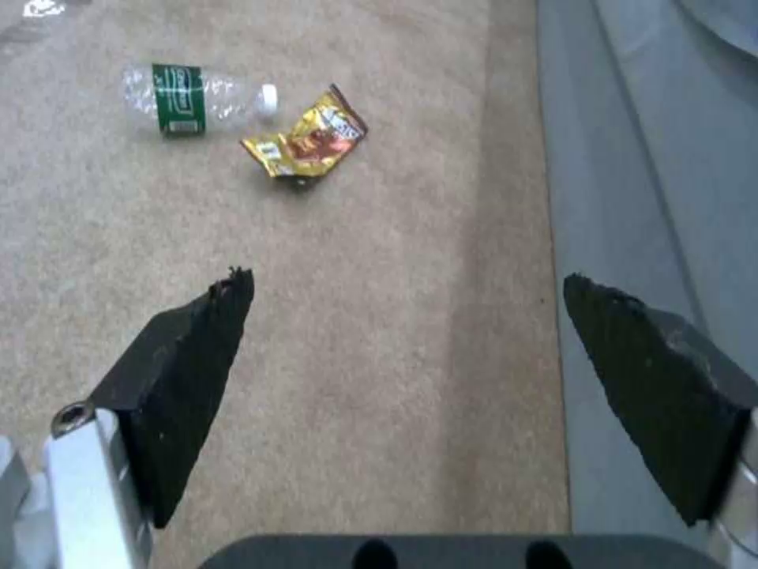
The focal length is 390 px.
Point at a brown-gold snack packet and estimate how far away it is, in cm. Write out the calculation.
Pixel: (330, 129)
Edge pixels: (297, 123), (327, 172)
Size in the image = √((327 - 297)² + (172 - 123)²) = 57 px
Physical size ≈ 7.7 cm
Distance = focal length · physical size / size in the image = 390 · 7.7 / 57 = 52.7 cm
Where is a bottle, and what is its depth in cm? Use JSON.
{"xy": [172, 99], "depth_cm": 45.9}
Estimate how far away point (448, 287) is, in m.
0.467
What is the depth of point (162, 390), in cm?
7.8
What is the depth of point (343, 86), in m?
0.655
